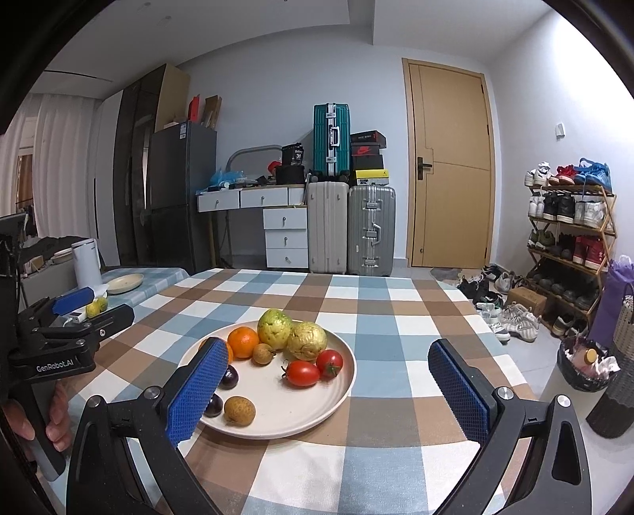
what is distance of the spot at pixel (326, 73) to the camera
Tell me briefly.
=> Close to 6.9 feet.
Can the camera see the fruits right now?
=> yes
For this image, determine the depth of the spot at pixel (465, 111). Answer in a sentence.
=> The spot at pixel (465, 111) sits about 6.8 feet away.
